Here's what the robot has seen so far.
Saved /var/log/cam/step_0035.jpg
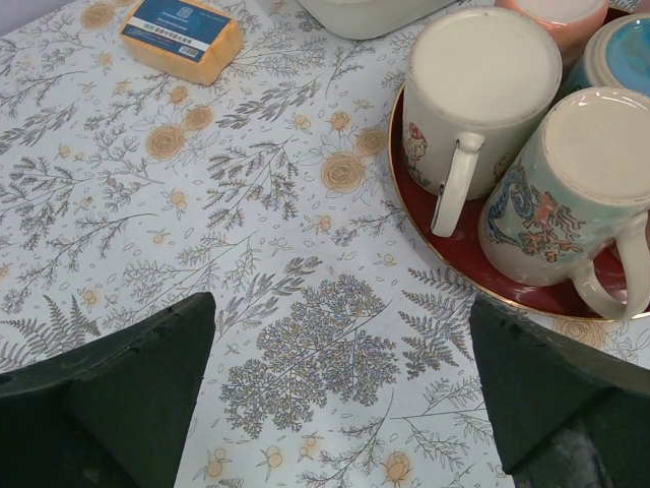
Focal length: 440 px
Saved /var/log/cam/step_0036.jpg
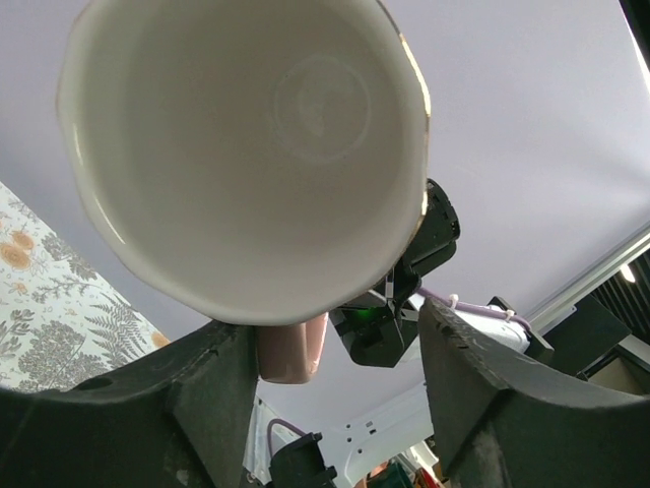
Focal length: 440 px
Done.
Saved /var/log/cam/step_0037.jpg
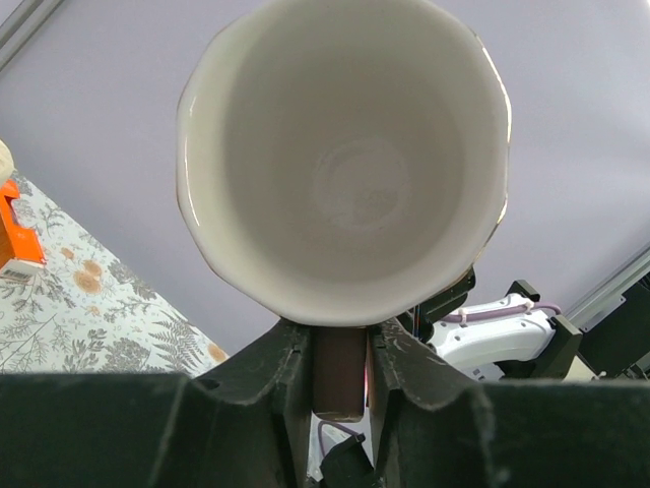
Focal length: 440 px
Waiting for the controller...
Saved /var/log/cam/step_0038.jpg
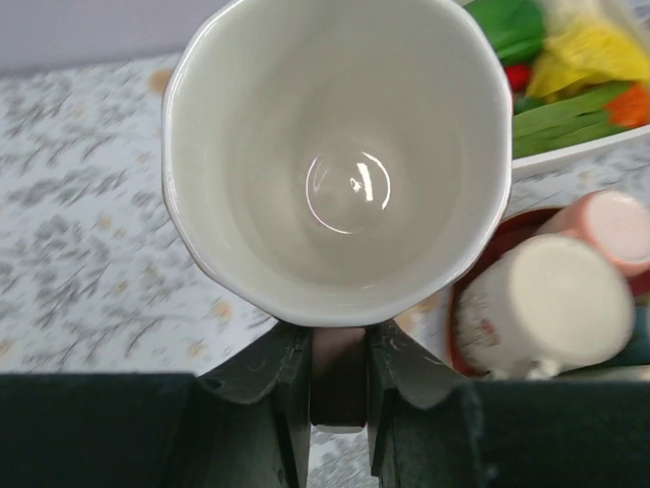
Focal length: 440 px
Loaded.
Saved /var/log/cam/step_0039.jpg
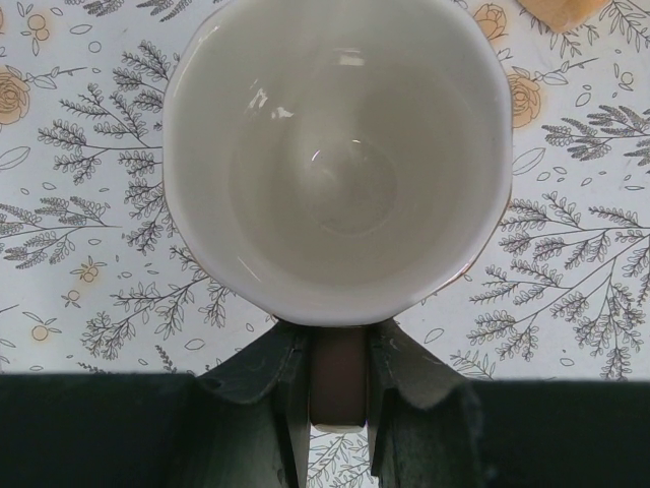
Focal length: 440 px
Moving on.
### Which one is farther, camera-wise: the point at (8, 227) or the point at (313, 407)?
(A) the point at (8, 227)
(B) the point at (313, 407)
(A) the point at (8, 227)

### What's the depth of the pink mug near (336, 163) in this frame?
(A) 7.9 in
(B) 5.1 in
(B) 5.1 in

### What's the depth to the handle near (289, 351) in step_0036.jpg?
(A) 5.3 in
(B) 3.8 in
(A) 5.3 in

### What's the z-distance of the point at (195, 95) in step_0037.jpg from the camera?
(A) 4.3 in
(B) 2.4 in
(A) 4.3 in

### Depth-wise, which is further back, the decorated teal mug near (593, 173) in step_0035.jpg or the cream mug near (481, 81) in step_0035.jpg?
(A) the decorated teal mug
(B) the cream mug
(B) the cream mug

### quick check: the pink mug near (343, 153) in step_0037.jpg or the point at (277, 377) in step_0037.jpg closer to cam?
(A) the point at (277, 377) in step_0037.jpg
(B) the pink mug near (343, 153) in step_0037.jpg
(A) the point at (277, 377) in step_0037.jpg

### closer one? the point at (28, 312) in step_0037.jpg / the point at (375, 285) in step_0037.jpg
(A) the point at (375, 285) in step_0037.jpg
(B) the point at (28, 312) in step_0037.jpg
(A) the point at (375, 285) in step_0037.jpg

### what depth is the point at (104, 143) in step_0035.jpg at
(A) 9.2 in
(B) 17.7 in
(B) 17.7 in

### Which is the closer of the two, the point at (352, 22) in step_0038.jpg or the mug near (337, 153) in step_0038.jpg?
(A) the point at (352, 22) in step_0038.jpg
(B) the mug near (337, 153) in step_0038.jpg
(A) the point at (352, 22) in step_0038.jpg

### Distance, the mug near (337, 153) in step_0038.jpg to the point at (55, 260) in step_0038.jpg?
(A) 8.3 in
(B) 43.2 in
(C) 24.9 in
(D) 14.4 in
(D) 14.4 in

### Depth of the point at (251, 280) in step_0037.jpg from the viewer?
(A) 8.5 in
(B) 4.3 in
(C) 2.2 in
(B) 4.3 in

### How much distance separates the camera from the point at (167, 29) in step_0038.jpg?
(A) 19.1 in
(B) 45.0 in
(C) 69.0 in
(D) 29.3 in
(A) 19.1 in

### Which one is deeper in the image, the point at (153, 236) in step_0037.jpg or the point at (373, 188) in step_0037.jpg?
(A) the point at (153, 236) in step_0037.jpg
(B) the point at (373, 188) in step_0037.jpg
(A) the point at (153, 236) in step_0037.jpg

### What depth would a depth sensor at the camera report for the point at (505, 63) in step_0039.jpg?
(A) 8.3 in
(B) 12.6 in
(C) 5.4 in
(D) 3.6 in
(A) 8.3 in

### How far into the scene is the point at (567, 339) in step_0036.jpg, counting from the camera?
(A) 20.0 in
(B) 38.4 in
(B) 38.4 in

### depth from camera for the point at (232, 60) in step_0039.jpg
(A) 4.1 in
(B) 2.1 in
(A) 4.1 in

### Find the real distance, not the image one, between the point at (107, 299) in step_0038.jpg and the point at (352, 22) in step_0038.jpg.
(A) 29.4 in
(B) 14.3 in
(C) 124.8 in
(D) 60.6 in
(B) 14.3 in

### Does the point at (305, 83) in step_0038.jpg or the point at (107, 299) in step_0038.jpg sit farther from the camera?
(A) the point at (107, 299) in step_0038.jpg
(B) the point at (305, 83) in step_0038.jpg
(A) the point at (107, 299) in step_0038.jpg

